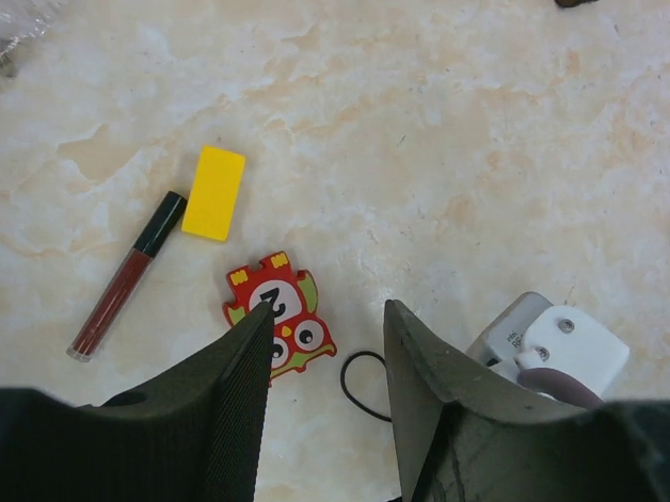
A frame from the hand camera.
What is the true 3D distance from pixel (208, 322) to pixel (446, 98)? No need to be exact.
223 mm
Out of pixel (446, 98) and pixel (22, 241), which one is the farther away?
Pixel (446, 98)
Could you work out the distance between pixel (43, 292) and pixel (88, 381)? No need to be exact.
54 mm
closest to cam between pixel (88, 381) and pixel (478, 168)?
Pixel (88, 381)
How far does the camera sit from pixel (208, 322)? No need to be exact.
271 mm
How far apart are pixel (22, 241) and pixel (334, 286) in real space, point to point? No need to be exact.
179 mm
